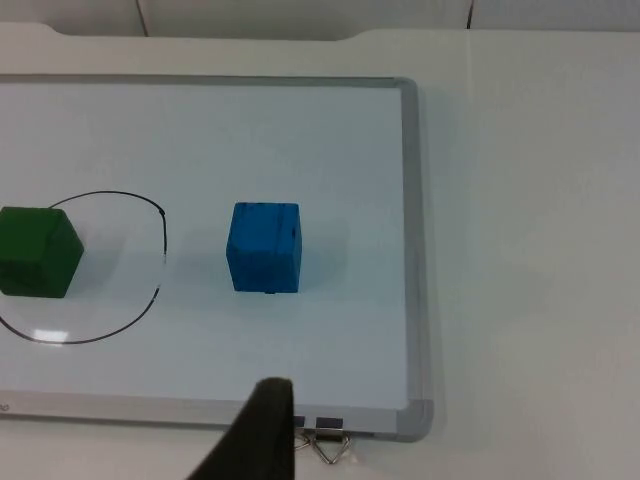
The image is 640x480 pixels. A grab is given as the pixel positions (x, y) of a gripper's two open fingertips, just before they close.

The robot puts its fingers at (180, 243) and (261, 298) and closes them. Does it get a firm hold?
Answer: No

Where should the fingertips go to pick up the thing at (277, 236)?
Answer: [[221, 251], [313, 253]]

